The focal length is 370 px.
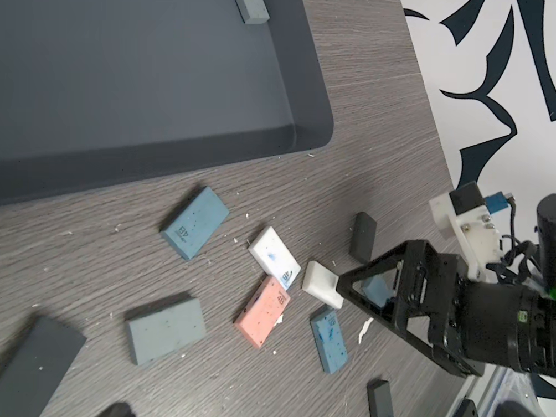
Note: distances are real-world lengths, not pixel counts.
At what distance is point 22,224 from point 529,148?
612 millimetres

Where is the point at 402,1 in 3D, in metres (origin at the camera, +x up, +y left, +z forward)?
(0.317, -0.206, 0.598)

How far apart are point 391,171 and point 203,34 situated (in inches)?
10.52

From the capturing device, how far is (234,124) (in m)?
0.30

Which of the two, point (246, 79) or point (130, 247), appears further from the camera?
point (246, 79)

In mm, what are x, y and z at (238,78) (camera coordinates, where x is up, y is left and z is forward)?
(100, 31, 313)

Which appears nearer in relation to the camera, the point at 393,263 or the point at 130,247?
the point at 130,247

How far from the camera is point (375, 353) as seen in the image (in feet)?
1.22

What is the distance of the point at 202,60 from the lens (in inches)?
11.55

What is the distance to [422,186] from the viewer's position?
0.50 m

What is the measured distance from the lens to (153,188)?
253mm

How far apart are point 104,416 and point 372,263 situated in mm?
240

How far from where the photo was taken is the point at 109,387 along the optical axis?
21.6 centimetres

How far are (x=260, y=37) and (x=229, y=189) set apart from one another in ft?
0.46

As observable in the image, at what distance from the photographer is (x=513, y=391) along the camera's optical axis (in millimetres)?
563

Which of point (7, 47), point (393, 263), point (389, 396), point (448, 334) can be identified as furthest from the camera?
point (389, 396)

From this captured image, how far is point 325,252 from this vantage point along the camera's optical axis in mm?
351

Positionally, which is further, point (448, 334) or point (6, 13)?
point (448, 334)

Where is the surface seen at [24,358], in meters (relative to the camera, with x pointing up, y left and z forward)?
(-0.068, 0.122, 0.189)

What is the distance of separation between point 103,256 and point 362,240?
0.24 meters

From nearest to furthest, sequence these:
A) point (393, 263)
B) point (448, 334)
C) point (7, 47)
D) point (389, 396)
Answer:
point (7, 47)
point (448, 334)
point (393, 263)
point (389, 396)

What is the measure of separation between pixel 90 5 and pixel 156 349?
8.04 inches

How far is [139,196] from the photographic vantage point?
247mm
